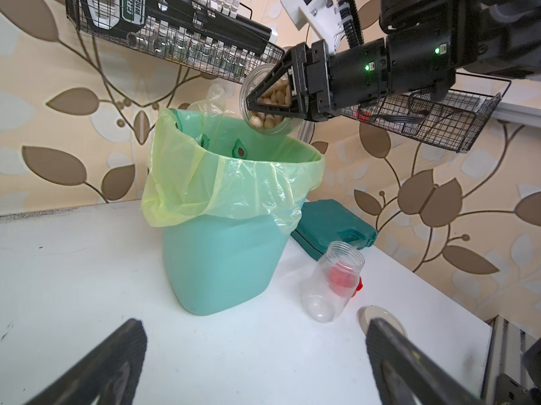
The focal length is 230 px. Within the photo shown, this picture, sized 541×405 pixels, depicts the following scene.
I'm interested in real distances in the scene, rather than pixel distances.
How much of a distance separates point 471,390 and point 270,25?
0.864 m

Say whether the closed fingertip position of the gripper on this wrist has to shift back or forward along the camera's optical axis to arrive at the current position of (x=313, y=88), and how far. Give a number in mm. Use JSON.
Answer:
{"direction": "forward", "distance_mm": 160}

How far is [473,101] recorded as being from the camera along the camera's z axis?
560mm

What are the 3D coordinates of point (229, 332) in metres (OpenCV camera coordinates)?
(-0.065, 0.191, 0.352)

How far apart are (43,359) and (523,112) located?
92.5cm

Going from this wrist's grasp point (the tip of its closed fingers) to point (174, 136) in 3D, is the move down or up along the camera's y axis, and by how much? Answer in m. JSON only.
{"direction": "up", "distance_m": 0.121}

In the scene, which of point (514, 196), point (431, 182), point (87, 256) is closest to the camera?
point (87, 256)

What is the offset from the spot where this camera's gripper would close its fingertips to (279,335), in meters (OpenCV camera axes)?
(0.018, 0.154, 0.278)

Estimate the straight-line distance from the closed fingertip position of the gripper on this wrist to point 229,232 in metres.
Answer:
0.190

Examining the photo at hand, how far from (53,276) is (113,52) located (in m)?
0.408

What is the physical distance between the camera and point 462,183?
0.621 metres

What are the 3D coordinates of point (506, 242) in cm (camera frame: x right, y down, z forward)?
(56.0, 9.0, 57.7)

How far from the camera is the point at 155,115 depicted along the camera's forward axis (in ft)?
1.776

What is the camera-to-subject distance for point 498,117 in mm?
547

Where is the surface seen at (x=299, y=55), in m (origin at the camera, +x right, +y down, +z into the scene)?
(0.030, -0.151, 0.250)

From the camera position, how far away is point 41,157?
0.430 m

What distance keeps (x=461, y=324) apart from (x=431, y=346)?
14.2cm

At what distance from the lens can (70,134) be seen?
446 mm

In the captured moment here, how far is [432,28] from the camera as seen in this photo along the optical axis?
0.744 feet

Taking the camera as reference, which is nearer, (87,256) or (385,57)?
(385,57)

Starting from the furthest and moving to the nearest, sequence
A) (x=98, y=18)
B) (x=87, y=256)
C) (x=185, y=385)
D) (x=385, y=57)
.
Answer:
(x=87, y=256)
(x=98, y=18)
(x=185, y=385)
(x=385, y=57)

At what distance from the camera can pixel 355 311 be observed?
46.6 cm

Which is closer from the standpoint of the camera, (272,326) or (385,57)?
(385,57)

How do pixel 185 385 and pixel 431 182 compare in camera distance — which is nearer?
pixel 185 385

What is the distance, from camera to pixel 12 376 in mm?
233

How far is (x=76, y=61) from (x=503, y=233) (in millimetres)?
995

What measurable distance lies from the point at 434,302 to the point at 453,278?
0.147 metres
